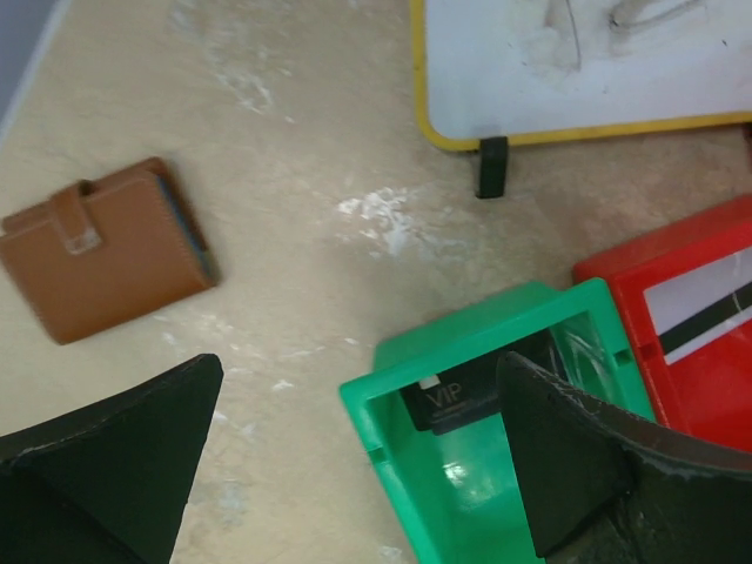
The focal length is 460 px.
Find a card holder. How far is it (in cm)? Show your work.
Position in the image: (113, 249)
Edge pixels: (17, 287), (192, 214)
Size in the image = sqrt((192 - 17)^2 + (287 - 214)^2) = 190 px
Real size ≈ 10.6 cm
Depth = focal length * real size / size in the image = 460 * 10.6 / 190 = 25.7 cm
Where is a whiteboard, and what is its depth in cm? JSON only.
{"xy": [515, 67], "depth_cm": 19.7}
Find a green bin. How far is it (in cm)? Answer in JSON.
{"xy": [450, 482], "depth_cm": 28.6}
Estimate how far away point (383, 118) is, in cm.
25.1
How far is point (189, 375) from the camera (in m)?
0.123
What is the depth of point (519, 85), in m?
0.202
